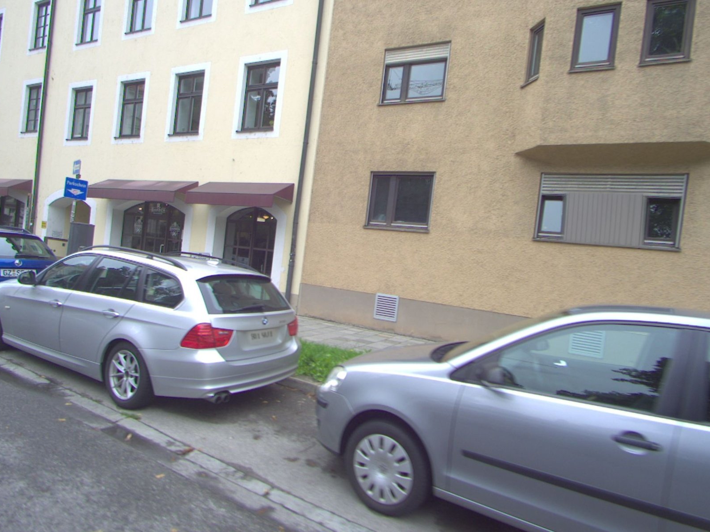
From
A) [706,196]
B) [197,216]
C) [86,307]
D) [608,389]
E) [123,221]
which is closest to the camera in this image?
[608,389]

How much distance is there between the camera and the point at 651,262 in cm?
776

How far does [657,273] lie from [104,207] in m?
15.6

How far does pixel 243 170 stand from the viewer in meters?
12.0

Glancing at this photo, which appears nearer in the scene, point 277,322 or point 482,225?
point 277,322

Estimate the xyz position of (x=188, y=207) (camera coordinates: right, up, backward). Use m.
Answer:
(-4.93, 1.67, -12.94)

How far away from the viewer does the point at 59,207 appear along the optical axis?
1657 cm

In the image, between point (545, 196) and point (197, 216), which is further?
point (197, 216)

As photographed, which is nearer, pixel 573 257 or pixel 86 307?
pixel 86 307

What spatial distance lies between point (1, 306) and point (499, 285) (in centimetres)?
806

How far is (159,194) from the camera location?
1238 centimetres

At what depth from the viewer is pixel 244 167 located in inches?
474

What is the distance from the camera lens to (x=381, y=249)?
32.9ft

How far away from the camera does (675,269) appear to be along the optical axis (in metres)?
7.61

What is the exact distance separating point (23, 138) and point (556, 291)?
1996 centimetres

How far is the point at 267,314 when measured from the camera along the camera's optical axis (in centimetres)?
433

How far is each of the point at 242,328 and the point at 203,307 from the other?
0.40 meters

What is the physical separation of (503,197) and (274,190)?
5397mm

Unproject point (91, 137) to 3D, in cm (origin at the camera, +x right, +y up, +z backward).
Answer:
(-929, 434, -1531)

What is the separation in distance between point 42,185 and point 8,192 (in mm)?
1146

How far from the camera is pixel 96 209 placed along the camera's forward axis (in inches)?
588

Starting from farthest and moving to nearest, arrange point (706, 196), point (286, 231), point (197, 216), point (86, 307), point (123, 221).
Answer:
1. point (123, 221)
2. point (197, 216)
3. point (286, 231)
4. point (706, 196)
5. point (86, 307)

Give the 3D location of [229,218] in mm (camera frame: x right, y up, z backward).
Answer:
(-3680, 1343, -12799)
